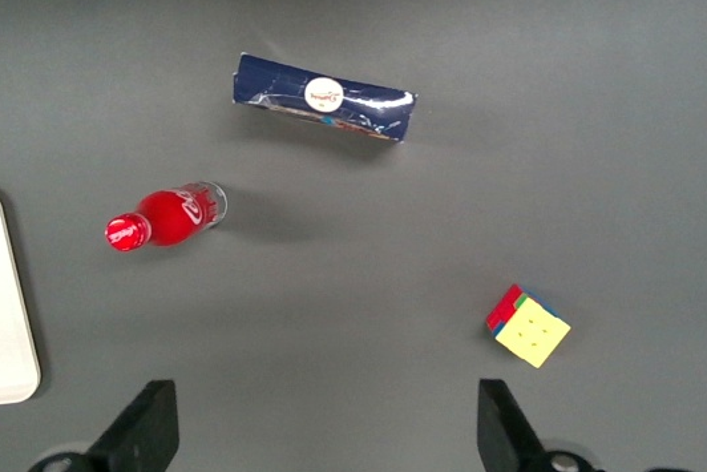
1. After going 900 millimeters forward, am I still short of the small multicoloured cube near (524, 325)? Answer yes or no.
No
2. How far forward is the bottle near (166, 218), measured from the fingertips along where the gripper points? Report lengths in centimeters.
29.5 centimeters
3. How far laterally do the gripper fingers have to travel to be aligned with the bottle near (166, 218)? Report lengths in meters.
0.156 meters left
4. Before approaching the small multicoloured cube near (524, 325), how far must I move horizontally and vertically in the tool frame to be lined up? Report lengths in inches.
7.2 inches right, then 4.3 inches down
